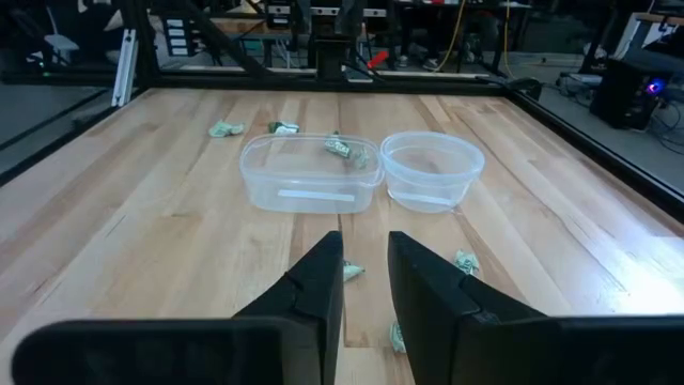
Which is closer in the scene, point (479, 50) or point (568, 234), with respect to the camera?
point (568, 234)

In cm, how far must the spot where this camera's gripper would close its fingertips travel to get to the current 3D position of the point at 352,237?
21.3

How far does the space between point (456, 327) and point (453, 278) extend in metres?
0.014

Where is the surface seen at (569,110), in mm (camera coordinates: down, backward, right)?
(-682, -2917, 1939)

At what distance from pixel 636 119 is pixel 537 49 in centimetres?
170.5

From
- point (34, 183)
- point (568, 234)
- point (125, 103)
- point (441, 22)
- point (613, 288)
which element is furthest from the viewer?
point (441, 22)

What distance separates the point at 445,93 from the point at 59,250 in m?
0.662

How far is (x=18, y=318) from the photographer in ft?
0.819

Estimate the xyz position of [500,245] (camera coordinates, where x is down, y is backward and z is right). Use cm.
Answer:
(4.9, -32.0, 14.8)

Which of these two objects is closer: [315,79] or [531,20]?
[315,79]

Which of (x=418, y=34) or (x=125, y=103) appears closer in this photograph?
(x=125, y=103)

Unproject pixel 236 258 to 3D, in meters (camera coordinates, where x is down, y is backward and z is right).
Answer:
(0.057, -0.297, -0.087)

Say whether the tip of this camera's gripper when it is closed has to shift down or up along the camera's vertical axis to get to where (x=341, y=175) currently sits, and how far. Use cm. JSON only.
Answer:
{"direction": "up", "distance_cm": 3.6}

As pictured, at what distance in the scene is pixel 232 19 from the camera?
4.940 feet

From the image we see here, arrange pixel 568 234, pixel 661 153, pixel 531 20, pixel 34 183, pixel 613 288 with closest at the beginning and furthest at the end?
pixel 613 288 < pixel 568 234 < pixel 34 183 < pixel 661 153 < pixel 531 20

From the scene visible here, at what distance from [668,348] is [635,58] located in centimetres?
369.9

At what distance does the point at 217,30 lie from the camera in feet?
2.048

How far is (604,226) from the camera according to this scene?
350mm

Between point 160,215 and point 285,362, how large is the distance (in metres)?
0.350

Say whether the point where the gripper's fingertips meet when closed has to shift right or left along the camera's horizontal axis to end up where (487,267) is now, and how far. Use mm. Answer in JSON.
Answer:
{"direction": "right", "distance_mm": 116}

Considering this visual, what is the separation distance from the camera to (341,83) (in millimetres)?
685

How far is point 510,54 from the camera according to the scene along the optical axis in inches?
160.57

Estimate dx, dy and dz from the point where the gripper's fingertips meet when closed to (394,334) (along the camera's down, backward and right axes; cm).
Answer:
(7.8, -12.6, 2.7)

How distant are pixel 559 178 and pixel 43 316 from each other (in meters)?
0.530

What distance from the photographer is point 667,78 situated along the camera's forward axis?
8.218ft

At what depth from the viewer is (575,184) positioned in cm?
41.5

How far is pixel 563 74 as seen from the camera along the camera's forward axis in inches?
133.65
